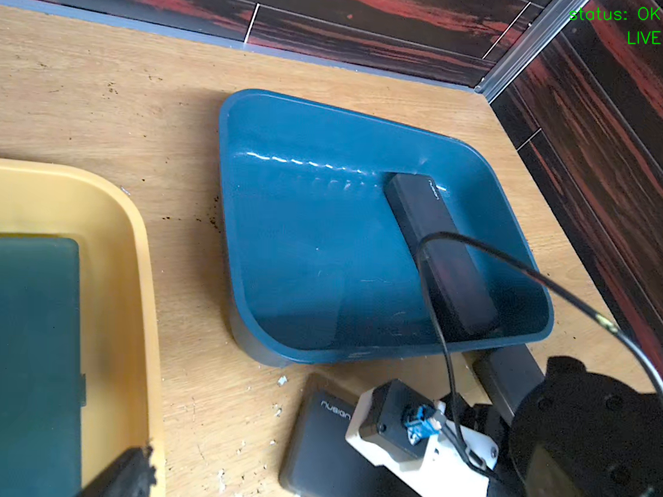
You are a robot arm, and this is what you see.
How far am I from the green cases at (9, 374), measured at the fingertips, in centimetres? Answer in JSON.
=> {"result_cm": 23.4}
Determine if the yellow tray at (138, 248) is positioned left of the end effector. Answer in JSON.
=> {"result": true}
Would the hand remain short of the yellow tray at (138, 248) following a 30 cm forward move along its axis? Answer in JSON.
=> {"result": false}
